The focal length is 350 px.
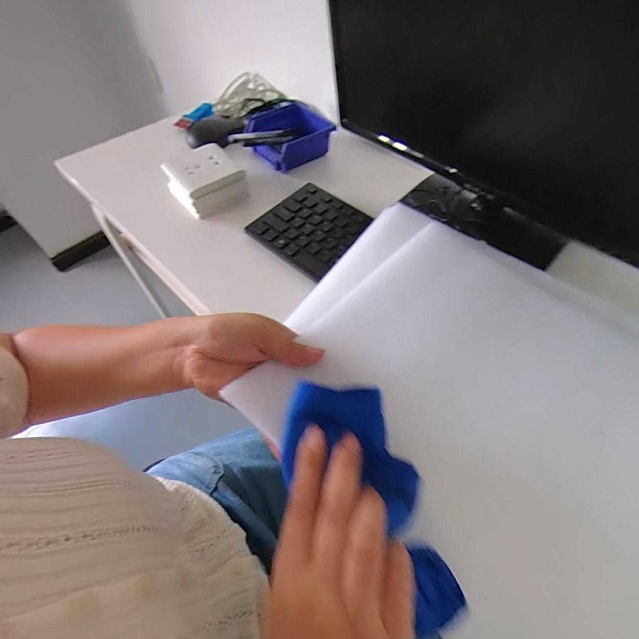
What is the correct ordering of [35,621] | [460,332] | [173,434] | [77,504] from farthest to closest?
[173,434], [460,332], [77,504], [35,621]

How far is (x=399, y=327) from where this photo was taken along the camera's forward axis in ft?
1.00

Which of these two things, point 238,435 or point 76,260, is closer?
point 238,435

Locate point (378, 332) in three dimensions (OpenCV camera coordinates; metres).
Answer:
(0.051, 0.011, 0.300)

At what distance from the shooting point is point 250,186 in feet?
1.69

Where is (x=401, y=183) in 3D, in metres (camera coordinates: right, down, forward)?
(0.121, -0.202, 0.519)

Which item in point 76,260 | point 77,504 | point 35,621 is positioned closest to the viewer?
point 35,621

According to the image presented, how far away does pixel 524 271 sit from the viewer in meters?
0.33

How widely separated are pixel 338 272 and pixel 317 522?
235 mm

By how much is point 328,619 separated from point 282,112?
63.0 centimetres

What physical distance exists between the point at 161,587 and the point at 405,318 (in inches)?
10.24

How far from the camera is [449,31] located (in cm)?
46.7

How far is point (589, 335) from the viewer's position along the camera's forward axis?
302mm

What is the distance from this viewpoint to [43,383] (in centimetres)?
31.1

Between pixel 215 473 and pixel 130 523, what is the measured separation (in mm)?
250

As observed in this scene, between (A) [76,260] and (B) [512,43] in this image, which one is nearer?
(B) [512,43]

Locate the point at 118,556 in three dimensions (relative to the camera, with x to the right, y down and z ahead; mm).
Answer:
(-122, 144, 212)

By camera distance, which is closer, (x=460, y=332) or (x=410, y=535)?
(x=410, y=535)

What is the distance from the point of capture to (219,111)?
65.8 cm

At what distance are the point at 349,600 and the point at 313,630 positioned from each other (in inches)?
1.15

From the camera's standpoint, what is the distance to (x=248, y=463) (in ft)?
1.65

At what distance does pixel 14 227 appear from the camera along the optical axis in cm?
176.4

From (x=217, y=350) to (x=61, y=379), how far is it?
6.10 inches
